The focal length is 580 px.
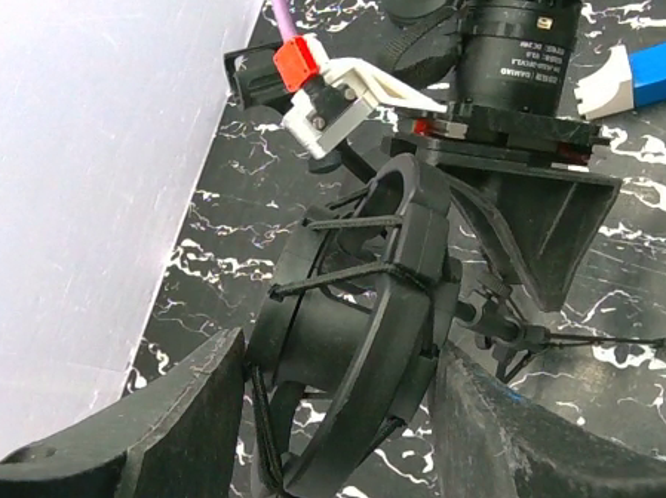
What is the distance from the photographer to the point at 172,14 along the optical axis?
26.85 inches

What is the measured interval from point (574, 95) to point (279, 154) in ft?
1.069

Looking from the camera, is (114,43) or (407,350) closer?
(407,350)

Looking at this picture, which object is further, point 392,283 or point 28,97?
point 28,97

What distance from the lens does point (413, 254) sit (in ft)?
0.412

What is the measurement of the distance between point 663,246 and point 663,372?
99 millimetres

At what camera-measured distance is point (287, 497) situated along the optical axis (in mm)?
132

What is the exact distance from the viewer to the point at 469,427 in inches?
3.67

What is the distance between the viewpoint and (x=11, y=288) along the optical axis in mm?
591

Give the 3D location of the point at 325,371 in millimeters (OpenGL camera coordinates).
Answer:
(-2, -30, -139)

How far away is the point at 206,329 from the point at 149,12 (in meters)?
0.361

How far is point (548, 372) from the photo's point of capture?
0.469 m

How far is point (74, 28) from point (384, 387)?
0.602m

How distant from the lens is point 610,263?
46.9 cm

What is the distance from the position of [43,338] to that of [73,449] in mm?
624

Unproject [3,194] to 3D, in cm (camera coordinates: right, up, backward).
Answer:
(-32.0, 5.2, -57.0)

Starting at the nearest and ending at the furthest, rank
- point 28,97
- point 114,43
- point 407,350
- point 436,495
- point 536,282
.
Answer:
point 407,350 < point 536,282 < point 436,495 < point 28,97 < point 114,43

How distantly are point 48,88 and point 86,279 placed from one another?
206 millimetres

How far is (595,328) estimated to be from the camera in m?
0.460

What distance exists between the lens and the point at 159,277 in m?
0.732

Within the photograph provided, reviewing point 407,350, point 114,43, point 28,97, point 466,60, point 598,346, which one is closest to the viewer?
point 407,350

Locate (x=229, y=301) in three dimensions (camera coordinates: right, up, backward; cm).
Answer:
(-11.8, -6.1, -66.5)

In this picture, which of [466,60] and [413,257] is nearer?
[413,257]
